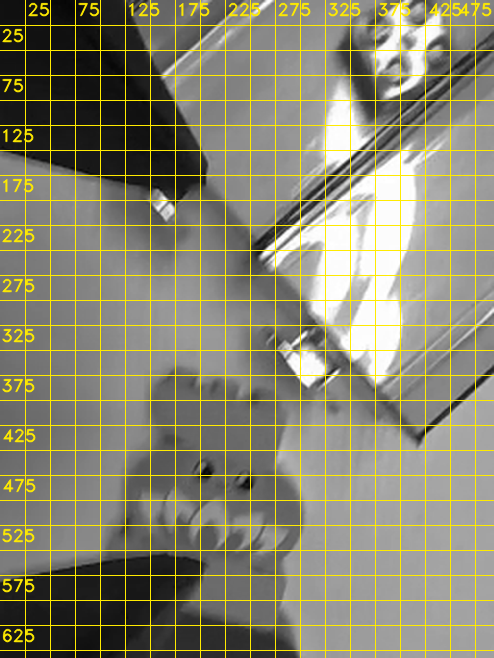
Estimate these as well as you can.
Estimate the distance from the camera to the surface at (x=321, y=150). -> 0.302 meters
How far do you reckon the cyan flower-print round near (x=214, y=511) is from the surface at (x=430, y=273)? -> 0.125 meters
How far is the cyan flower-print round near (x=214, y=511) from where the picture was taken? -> 0.266 meters
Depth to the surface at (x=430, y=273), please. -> 0.301 meters
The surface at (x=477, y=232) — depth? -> 0.302 meters
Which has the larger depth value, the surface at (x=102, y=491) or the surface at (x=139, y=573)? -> the surface at (x=102, y=491)
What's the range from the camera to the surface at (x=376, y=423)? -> 0.300 meters
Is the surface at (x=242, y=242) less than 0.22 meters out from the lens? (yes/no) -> no
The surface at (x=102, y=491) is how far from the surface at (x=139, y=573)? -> 0.173 meters
